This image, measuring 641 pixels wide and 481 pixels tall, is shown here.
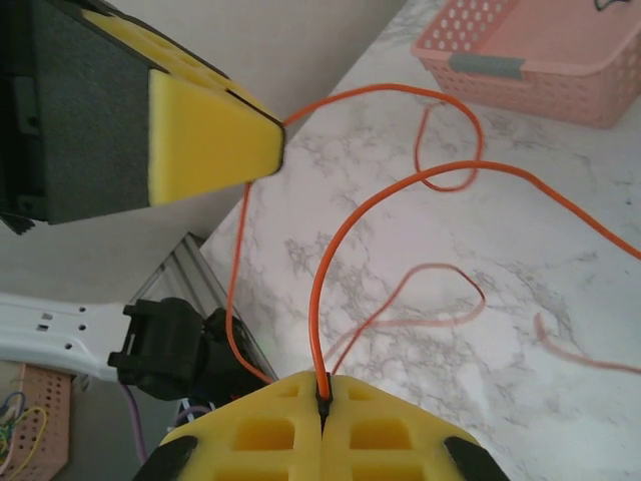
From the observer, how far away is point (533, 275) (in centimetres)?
32.7

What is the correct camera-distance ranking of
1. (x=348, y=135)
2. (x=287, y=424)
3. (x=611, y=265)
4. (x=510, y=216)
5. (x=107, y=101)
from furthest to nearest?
(x=348, y=135) → (x=510, y=216) → (x=611, y=265) → (x=107, y=101) → (x=287, y=424)

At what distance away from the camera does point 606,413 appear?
10.22 inches

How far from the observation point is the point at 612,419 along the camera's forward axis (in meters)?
0.256

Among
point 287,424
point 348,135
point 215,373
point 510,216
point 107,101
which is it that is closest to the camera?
point 287,424

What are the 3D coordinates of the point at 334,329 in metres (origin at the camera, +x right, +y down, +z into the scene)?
(0.014, 0.091, 0.420)

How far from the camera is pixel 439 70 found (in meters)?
0.434

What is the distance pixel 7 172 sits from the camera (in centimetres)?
11.1

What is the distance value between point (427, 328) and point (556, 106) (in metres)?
0.236

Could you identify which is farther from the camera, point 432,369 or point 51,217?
point 432,369

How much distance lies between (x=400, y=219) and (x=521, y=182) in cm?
12.5

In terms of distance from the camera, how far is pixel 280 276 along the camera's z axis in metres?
0.508

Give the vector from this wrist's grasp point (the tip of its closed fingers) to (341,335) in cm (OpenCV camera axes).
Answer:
(2.1, 6.0, 31.8)

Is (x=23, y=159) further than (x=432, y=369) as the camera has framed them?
No

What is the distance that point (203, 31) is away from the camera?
56.2cm

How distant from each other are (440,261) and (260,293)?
9.39 inches

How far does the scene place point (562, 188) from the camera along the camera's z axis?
1.139ft

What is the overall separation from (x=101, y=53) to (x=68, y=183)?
0.037m

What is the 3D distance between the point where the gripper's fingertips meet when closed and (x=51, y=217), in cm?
9.1

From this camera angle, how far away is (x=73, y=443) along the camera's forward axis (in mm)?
596

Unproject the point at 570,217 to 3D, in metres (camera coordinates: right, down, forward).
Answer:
(0.211, -0.022, 0.331)

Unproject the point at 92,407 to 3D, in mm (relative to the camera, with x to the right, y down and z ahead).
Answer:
(-355, 255, 611)

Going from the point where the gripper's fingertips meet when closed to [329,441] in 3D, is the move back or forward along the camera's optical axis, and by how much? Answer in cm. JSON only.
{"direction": "back", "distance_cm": 3.0}

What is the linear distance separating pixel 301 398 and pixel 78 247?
654 mm

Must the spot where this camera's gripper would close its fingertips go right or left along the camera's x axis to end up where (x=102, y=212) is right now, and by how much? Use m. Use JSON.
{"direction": "left", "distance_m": 0.062}

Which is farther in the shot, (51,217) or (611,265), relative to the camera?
(611,265)
